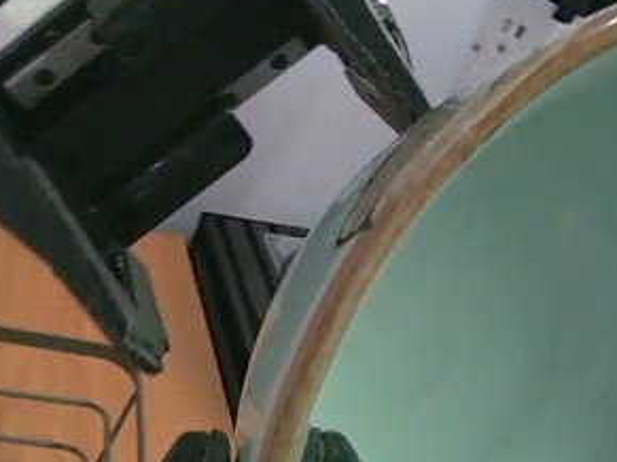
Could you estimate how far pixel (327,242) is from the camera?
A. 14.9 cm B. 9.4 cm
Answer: B
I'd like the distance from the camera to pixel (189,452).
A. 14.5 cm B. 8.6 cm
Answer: B
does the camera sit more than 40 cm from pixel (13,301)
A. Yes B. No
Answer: A
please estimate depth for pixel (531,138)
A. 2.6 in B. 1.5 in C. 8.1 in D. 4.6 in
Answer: D
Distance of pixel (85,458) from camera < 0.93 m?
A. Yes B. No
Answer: A
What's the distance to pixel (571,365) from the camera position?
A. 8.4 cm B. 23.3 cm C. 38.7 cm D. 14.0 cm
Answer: D
